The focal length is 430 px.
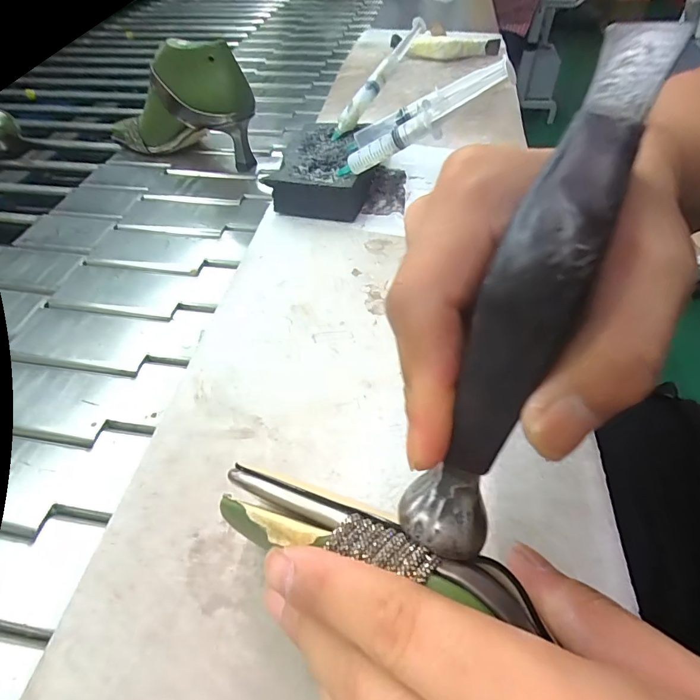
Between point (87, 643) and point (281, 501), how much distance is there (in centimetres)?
11.6

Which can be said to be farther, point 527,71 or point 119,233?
point 527,71

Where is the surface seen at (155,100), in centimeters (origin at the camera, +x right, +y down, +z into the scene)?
(-24.4, -31.4, 54.6)

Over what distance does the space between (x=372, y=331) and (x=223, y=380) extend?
104mm

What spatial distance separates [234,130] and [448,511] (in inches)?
21.73

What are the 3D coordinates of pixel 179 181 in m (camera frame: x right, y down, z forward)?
(-0.220, -0.217, 0.561)

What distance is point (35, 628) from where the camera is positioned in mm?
238

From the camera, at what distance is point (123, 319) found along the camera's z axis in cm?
39.2

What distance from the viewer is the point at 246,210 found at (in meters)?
0.510

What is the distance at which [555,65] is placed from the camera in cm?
231.2

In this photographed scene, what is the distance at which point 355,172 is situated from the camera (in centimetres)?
37.1

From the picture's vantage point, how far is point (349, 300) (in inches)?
12.60

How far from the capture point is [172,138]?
583mm

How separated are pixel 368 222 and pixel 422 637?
335mm

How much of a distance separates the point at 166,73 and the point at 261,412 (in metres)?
0.479

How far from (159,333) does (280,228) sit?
14.0cm

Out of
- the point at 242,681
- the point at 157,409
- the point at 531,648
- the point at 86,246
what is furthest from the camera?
the point at 86,246

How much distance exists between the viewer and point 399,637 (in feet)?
0.344

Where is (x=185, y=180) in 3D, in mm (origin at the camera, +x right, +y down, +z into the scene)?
(-213, -219, 564)

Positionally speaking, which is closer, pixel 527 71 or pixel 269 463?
pixel 269 463

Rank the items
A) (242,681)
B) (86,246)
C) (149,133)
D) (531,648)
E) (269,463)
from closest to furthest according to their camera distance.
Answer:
1. (531,648)
2. (242,681)
3. (269,463)
4. (86,246)
5. (149,133)

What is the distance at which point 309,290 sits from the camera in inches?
12.94

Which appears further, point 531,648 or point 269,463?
point 269,463
